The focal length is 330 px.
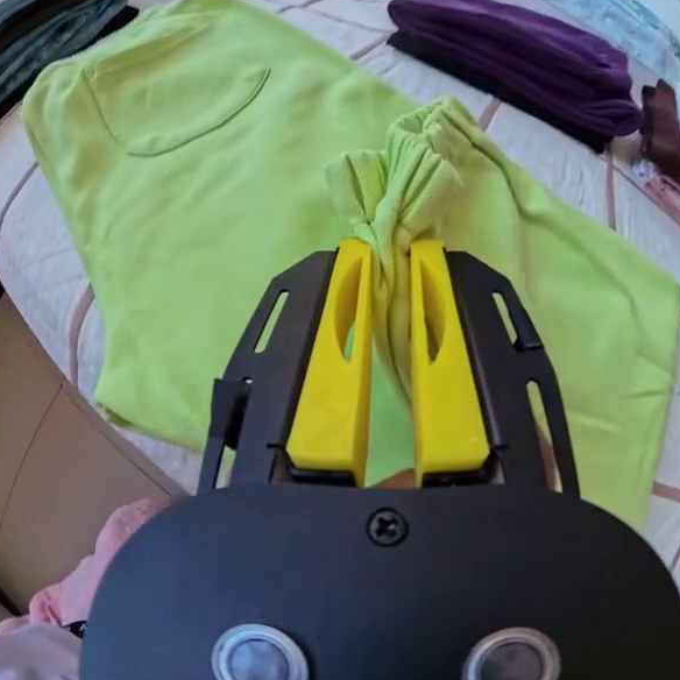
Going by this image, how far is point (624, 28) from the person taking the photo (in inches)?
23.15

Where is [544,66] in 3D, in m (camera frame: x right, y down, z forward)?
(0.249, -0.339, 0.259)

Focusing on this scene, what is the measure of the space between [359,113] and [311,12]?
34.8 centimetres

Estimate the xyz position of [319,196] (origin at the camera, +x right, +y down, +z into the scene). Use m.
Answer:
(-0.016, -0.099, 0.214)

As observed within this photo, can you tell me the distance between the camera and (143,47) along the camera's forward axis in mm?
206

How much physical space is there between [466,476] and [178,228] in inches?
8.76

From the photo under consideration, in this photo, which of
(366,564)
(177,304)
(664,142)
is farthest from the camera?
(664,142)

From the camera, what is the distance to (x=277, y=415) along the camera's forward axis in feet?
0.241

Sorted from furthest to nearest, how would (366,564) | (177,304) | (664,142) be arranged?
(664,142)
(177,304)
(366,564)

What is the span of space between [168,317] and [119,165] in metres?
0.142

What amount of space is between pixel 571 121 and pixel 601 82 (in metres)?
0.073

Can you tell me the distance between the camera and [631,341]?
19.9 cm

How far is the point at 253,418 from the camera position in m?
0.074

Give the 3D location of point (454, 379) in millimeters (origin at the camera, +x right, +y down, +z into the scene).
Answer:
(26, 10, 73)

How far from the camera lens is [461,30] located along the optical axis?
26.9 centimetres

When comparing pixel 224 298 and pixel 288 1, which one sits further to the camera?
pixel 288 1

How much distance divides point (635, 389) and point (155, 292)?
0.357 metres

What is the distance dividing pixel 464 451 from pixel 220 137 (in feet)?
0.896

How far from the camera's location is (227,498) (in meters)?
0.057

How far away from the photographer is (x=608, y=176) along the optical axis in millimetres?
296

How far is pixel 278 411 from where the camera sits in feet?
0.242

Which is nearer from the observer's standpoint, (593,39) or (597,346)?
(597,346)
